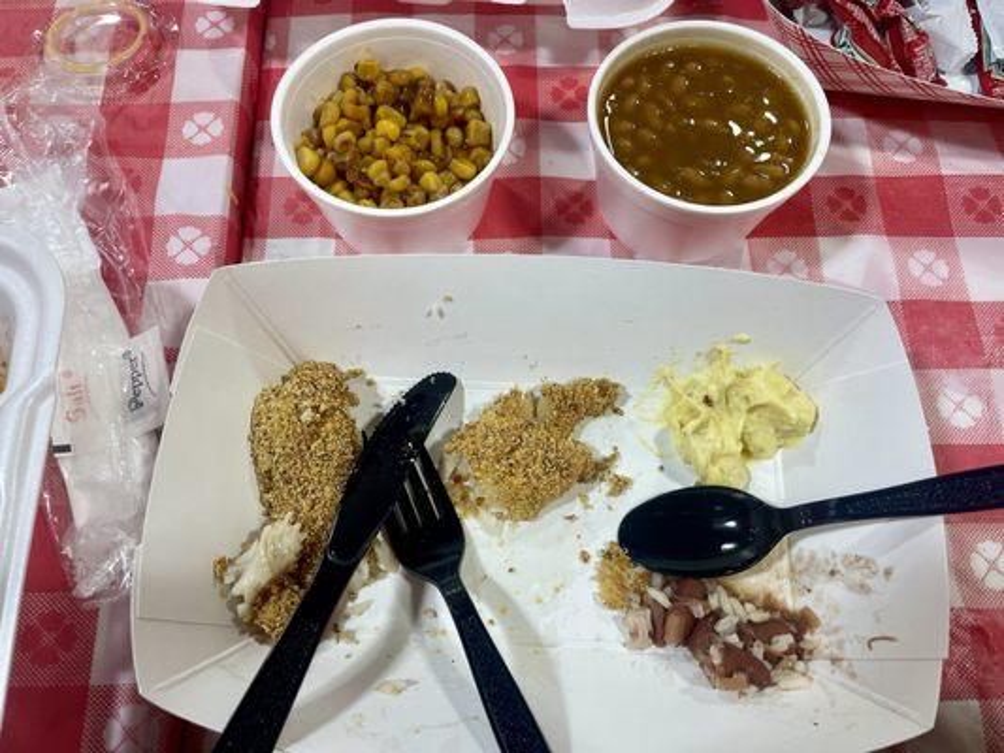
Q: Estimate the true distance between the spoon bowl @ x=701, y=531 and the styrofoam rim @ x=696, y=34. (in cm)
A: 17.4 centimeters
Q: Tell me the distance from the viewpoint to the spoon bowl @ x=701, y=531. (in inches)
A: 17.9 inches
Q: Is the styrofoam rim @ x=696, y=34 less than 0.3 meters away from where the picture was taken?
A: No
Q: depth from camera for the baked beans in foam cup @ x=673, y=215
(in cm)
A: 46.2 centimeters
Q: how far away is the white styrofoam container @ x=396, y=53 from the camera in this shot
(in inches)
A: 19.4 inches
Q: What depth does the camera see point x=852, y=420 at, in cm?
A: 46.7 centimeters
